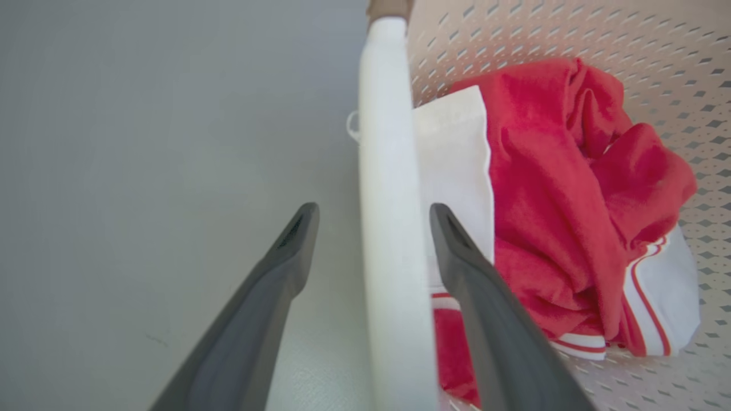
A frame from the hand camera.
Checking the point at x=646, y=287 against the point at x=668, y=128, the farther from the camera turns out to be the point at x=668, y=128.
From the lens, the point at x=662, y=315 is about fourteen centimetres away.
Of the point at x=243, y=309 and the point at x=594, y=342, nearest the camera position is the point at x=243, y=309.
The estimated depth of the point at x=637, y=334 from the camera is fourteen centimetres.
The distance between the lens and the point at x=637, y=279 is fifteen centimetres.
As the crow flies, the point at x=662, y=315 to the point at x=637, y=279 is two centimetres.
